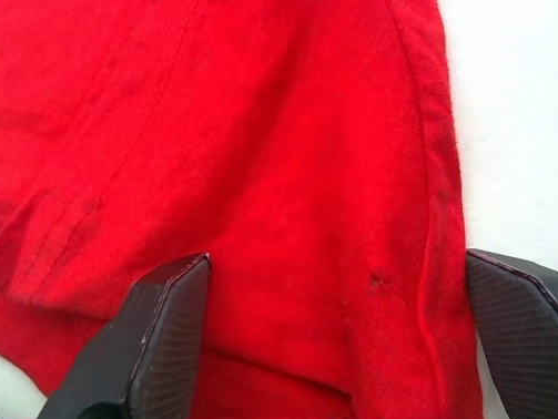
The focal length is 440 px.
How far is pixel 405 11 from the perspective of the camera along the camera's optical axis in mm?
109

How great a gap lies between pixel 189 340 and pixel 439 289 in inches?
1.98

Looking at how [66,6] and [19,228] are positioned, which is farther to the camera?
[66,6]

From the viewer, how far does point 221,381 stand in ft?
0.307

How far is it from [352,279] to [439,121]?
42 mm

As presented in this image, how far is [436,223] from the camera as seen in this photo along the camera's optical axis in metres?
0.092

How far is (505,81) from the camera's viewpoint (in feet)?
0.376

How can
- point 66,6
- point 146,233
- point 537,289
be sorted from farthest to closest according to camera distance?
point 66,6
point 146,233
point 537,289

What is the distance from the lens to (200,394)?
92mm

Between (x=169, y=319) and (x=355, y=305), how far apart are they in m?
0.039

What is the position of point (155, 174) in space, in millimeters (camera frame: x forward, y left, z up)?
(107, 30, 8)

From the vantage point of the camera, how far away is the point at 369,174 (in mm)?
98

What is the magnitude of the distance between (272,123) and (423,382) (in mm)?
69

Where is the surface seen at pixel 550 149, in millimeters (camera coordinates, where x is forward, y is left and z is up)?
(106, -67, 15)

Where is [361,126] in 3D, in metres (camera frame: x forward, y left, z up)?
(0.104, -0.019, 0.019)

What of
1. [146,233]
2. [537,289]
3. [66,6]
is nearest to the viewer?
[537,289]

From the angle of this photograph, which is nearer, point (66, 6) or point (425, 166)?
point (425, 166)

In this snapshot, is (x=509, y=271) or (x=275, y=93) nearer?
(x=509, y=271)

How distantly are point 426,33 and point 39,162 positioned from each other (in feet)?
0.347

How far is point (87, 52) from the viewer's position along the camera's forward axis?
0.135 metres

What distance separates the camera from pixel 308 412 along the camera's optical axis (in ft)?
0.289

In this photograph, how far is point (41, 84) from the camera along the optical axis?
13.4 centimetres

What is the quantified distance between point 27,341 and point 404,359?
8.5 centimetres
